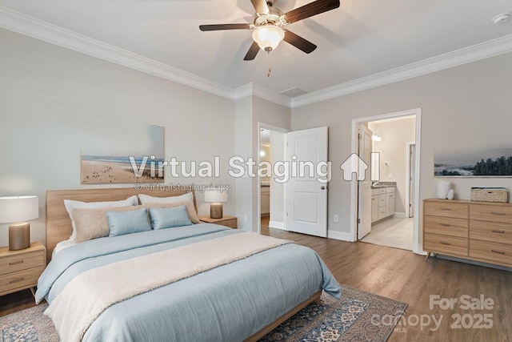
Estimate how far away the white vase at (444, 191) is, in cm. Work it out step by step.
Edges: (444, 181), (444, 199)
Actual span ≈ 25.1 cm
Span in pixels = 199 − 181 = 18 px
Focal length ≈ 240 px
Depth = focal length × actual span / span in pixels = 240 × 25.1 / 18 = 334.7 cm
